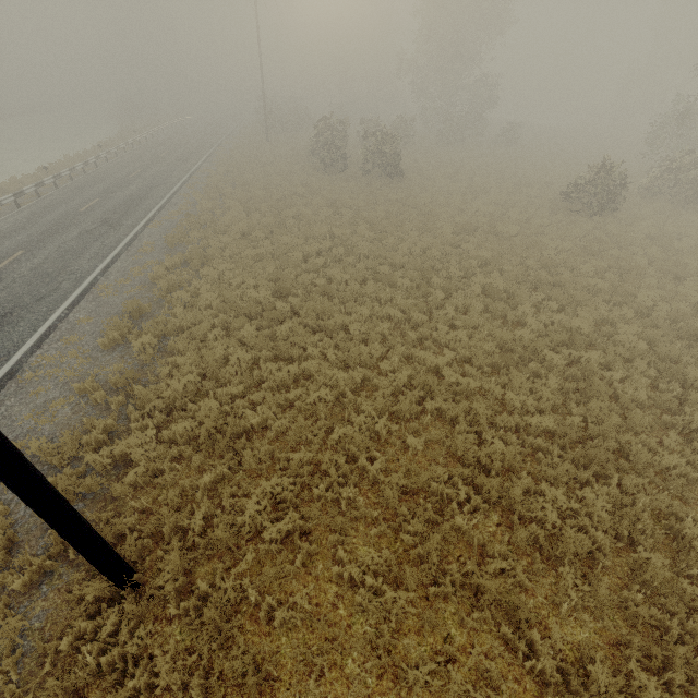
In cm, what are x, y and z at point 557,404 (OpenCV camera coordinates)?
(508, 134, 848)

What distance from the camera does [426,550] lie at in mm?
5832

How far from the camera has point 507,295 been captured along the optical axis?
41.0 ft

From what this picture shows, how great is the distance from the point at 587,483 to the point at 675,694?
3.08m

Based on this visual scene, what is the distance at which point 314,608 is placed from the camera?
5270 mm

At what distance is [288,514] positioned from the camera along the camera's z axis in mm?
6516

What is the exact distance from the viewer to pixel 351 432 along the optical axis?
7289 mm

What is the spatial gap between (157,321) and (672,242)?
22500 millimetres

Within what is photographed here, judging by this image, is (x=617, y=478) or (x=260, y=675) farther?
(x=617, y=478)

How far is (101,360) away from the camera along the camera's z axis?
31.6 feet

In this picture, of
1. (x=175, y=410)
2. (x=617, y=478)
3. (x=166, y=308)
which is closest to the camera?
(x=617, y=478)

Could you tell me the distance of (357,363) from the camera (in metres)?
9.71

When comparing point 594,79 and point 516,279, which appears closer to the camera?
point 516,279

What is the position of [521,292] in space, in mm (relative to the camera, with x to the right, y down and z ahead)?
(6044, -1964, 12203)

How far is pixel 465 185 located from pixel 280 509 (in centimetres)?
2342

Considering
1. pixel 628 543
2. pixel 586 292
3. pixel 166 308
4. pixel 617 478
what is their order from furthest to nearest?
pixel 586 292 > pixel 166 308 > pixel 617 478 > pixel 628 543

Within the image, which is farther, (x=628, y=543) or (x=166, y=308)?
(x=166, y=308)

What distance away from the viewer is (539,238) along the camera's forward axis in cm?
1653

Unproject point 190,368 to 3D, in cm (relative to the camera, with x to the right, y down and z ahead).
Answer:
(-417, 50, 916)

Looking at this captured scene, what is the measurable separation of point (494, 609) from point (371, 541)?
6.92 ft

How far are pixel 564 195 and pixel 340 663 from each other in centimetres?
2361
